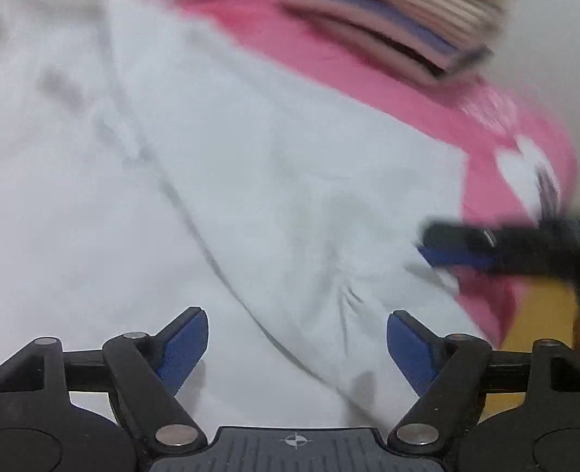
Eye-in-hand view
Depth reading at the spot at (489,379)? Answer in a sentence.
The depth is 8.1 cm.
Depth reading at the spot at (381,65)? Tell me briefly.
Close to 52.1 cm.
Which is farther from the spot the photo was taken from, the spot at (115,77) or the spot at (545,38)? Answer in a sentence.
The spot at (545,38) is deeper.
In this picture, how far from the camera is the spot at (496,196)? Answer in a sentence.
It's about 36.6 cm away.
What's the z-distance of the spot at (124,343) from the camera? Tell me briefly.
Roughly 9.6 cm.
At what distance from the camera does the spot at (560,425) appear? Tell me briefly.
Close to 5.6 cm.
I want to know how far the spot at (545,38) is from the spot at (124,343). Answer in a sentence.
I'd say 149.1 cm.
